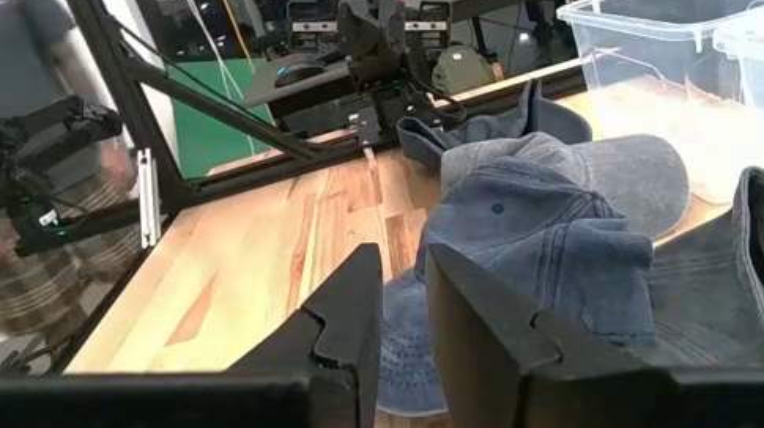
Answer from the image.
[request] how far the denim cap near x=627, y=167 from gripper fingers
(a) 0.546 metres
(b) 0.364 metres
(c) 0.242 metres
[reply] b
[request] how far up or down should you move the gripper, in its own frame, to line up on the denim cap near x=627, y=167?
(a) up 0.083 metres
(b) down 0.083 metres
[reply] b
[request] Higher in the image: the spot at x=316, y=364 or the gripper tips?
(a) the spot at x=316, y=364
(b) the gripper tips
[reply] b
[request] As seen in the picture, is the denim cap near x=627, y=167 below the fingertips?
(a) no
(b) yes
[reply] a
